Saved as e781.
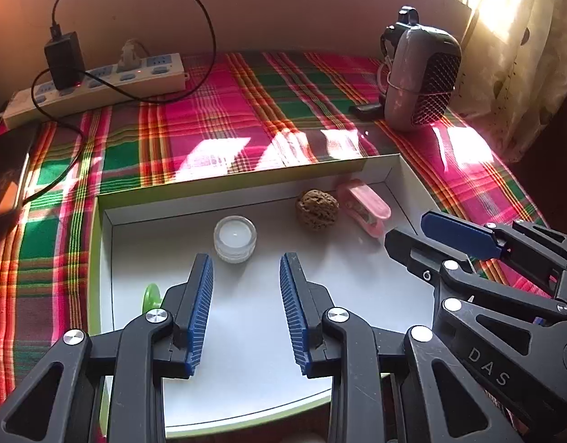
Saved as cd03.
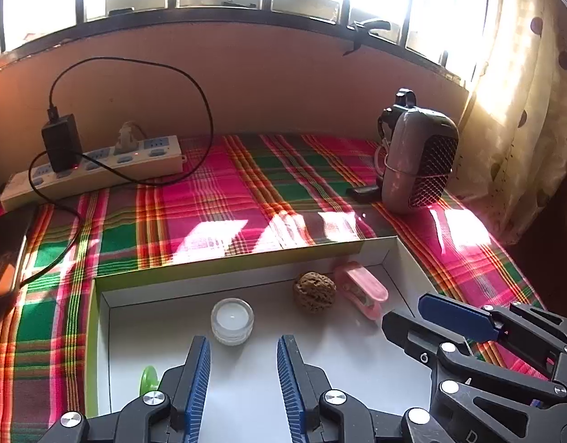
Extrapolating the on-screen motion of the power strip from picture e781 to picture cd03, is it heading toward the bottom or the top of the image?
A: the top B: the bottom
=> B
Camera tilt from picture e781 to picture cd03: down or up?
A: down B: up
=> B
